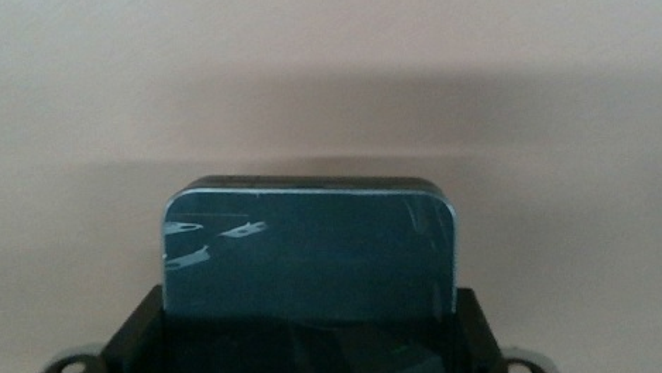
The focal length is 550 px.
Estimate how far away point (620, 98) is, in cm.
22.0
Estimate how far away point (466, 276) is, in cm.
22.5
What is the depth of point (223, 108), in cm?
20.4
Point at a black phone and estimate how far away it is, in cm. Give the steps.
Pixel: (311, 250)
Edges: (164, 311), (452, 311)
Apparent size = 452 − 164 = 288 px
Real size ≈ 7.3 cm
Depth = focal length × real size ÷ apparent size = 550 × 7.3 ÷ 288 = 13.9 cm
